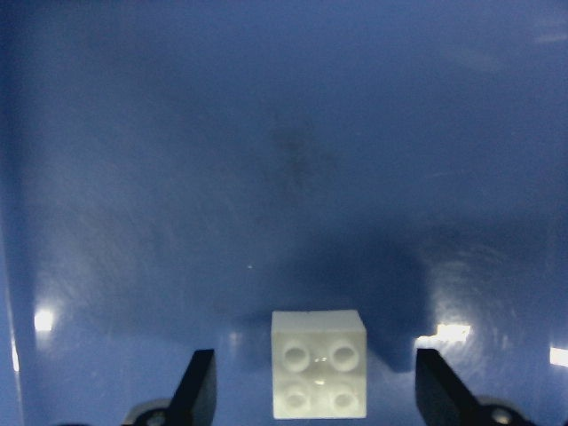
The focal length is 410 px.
Aiming the tool tip at the block without moving forward requires 0.1 centimeters to the left and 1.4 centimeters up.
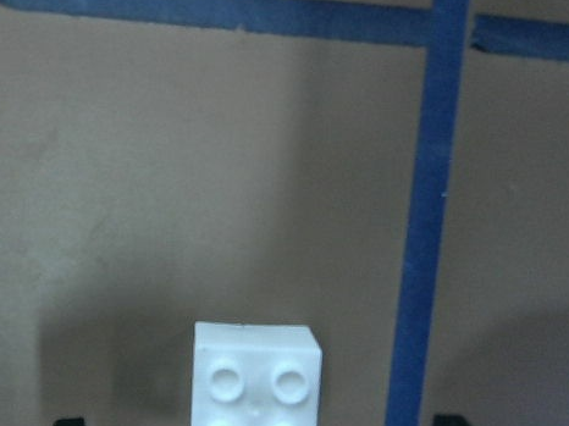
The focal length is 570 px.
Aiming the tool tip at the block without moving forward requires 0.2 centimeters to the left and 2.0 centimeters up.
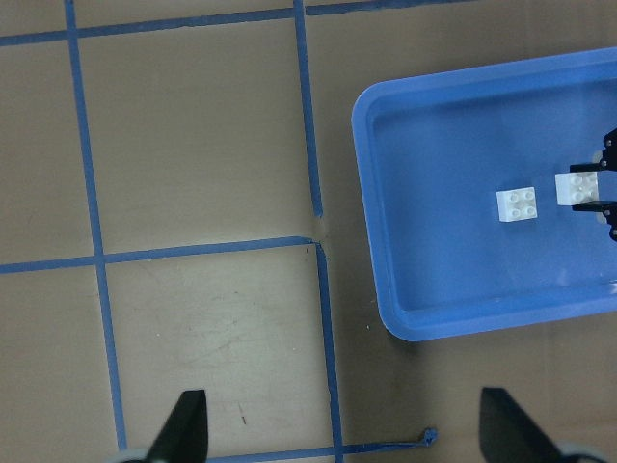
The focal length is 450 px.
Aiming the tool tip at the block at (515, 203) without moving forward requires 19.6 centimeters to the right and 5.4 centimeters up.
